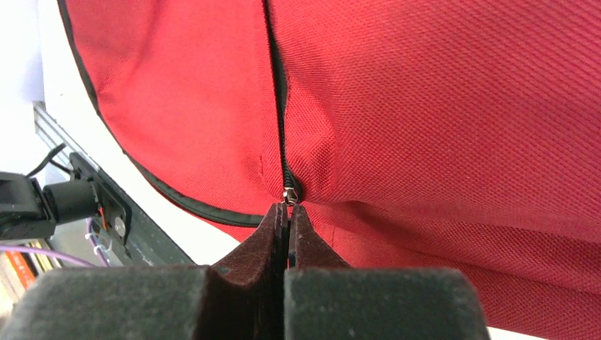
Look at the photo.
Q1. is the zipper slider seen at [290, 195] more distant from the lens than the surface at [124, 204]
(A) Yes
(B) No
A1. (B)

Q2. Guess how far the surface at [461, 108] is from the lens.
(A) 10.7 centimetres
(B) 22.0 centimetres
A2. (A)

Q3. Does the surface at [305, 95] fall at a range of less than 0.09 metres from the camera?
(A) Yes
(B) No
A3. (B)

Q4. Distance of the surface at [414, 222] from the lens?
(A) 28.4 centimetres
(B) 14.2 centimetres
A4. (B)

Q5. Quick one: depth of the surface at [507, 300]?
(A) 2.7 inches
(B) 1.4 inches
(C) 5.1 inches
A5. (C)

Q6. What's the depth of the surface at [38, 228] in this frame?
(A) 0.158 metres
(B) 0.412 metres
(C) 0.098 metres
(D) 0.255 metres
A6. (B)

